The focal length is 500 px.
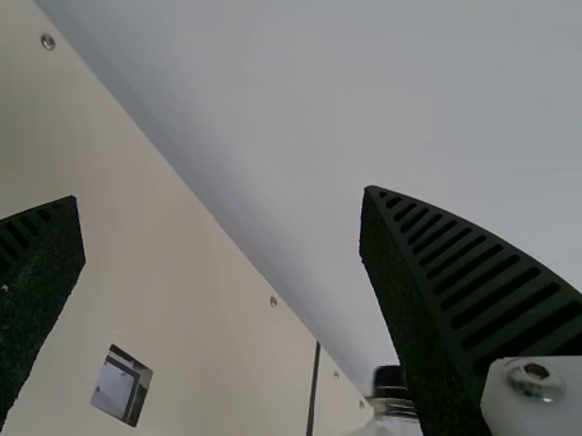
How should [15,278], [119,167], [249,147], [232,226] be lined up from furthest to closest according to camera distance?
[232,226]
[249,147]
[119,167]
[15,278]

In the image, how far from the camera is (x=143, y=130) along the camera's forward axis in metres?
0.541

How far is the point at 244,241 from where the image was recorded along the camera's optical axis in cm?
69.3

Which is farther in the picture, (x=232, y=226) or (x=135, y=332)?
(x=232, y=226)

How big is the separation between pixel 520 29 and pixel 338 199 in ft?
0.885

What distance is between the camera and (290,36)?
0.446 meters

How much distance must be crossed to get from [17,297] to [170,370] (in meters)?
0.421

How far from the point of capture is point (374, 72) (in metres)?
0.466

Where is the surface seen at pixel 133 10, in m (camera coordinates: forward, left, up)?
(0.436, 0.144, 0.189)

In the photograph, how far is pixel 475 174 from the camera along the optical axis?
0.550 meters

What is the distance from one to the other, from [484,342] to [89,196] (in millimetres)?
400

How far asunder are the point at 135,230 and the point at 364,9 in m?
0.288

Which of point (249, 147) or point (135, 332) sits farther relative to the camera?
point (249, 147)

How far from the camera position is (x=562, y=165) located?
0.527 m

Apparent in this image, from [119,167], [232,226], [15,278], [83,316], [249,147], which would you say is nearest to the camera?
[15,278]

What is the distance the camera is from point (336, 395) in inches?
33.52

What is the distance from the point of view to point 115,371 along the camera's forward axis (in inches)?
16.76

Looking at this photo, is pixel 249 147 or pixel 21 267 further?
pixel 249 147

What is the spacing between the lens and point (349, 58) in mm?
458

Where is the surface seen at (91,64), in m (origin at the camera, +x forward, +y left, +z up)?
(0.477, 0.199, 0.153)

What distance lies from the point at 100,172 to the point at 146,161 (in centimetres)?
6.5

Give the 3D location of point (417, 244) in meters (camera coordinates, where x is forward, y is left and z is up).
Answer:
(0.105, -0.026, -0.005)

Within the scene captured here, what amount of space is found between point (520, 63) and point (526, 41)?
21 mm
